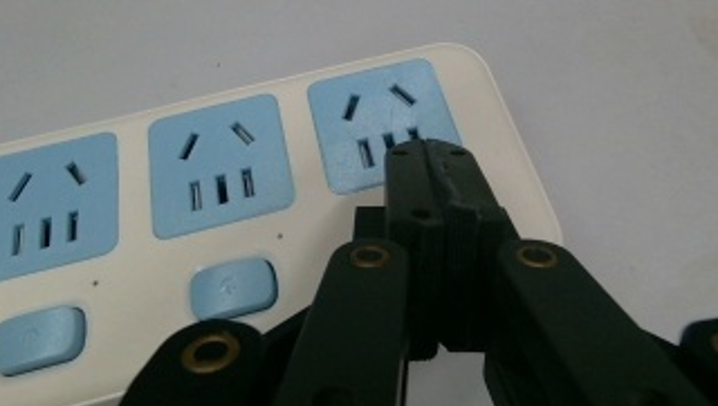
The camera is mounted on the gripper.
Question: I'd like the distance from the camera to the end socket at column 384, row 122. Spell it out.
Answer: one hundred twenty-three millimetres

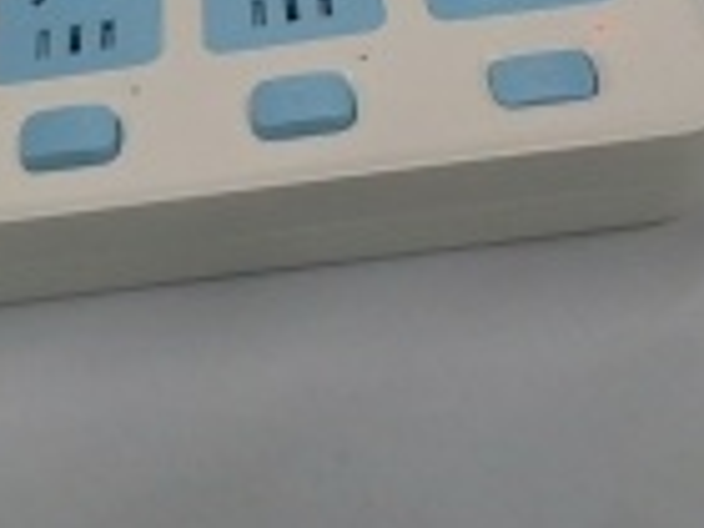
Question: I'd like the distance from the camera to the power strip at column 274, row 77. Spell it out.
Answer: one hundred ninety-four millimetres

